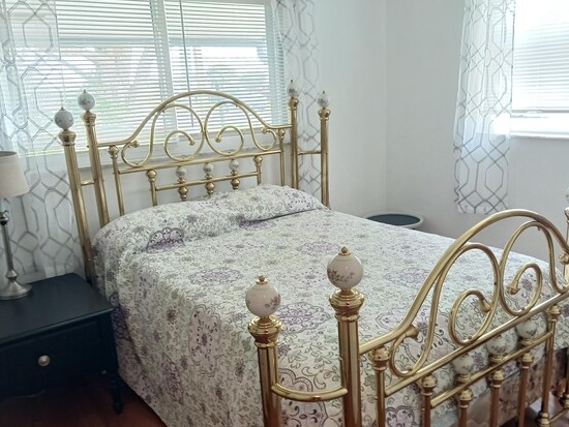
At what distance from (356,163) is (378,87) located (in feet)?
1.85

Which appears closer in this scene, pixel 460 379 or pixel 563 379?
pixel 460 379

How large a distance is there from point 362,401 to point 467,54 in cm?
239

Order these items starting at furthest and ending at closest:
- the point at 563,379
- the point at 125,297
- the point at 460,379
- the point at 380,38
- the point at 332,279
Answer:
1. the point at 380,38
2. the point at 125,297
3. the point at 563,379
4. the point at 460,379
5. the point at 332,279

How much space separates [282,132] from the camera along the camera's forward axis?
3244 mm

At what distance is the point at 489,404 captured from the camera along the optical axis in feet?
5.58

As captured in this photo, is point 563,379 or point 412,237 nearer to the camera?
point 563,379

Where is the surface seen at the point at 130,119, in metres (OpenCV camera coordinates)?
(-0.81, -0.49, 2.82)

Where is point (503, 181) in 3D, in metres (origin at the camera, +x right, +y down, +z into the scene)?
(1.27, -0.19, 3.07)

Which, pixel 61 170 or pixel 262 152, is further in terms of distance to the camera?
pixel 262 152

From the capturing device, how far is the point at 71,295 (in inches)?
92.4

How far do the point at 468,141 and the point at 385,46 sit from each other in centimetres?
103

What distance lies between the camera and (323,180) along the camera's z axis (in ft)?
11.2

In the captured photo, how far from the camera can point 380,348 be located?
1.24m

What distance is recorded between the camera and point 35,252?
256cm

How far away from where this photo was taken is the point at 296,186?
332 centimetres

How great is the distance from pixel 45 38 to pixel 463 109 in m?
2.26

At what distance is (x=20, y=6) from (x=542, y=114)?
2.68 m

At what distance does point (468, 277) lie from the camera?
1.85 m

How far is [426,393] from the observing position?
4.64 ft

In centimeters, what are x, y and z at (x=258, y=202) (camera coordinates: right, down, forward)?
(-14, -6, 285)

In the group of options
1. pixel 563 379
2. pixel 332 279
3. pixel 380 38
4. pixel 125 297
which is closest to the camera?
pixel 332 279

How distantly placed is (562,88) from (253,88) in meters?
1.72
